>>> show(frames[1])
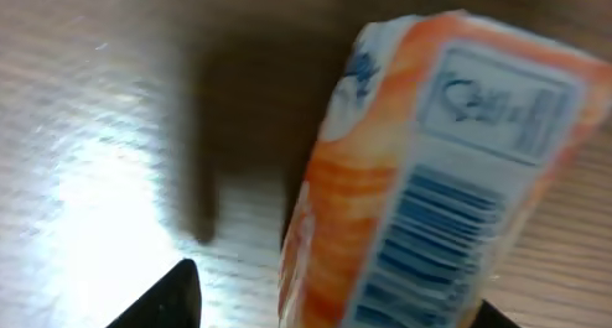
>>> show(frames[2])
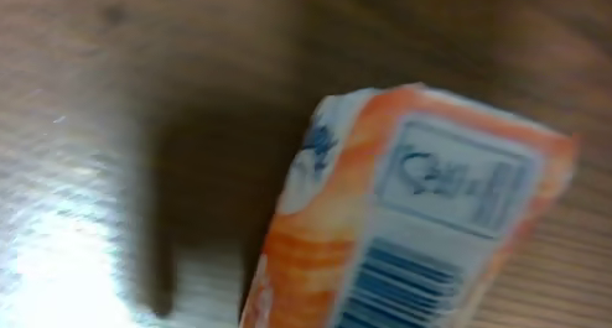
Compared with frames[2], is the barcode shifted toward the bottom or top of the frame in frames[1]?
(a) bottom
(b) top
b
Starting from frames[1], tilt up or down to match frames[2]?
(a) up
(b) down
a
